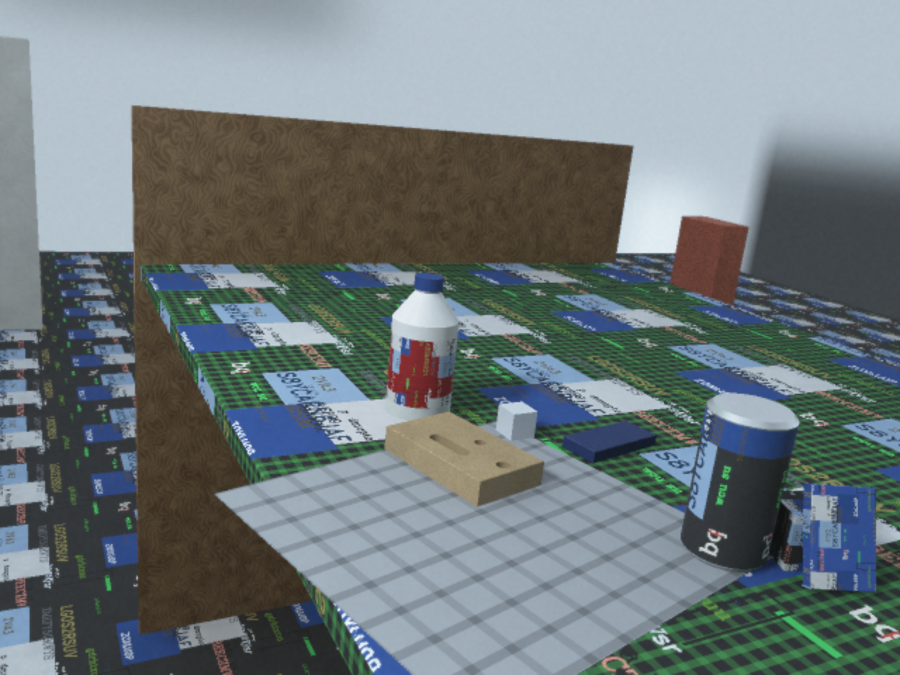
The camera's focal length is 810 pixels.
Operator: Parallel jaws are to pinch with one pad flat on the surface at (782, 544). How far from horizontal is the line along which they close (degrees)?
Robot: 1
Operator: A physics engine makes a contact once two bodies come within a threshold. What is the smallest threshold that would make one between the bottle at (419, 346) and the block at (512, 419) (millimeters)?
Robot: 56
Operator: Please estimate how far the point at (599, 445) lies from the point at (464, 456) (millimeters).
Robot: 156
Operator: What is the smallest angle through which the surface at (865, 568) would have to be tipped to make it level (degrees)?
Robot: 66
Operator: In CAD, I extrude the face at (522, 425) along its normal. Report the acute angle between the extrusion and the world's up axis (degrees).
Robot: 90
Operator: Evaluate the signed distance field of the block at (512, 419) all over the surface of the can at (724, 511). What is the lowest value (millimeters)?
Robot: 201
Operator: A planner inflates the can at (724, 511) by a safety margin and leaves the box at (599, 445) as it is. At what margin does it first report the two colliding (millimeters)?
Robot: 131
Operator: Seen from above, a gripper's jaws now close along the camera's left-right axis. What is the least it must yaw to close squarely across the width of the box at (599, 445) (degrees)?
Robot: 50
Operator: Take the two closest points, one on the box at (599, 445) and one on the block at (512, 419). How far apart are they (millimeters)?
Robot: 31
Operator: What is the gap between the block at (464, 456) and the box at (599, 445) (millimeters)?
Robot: 80
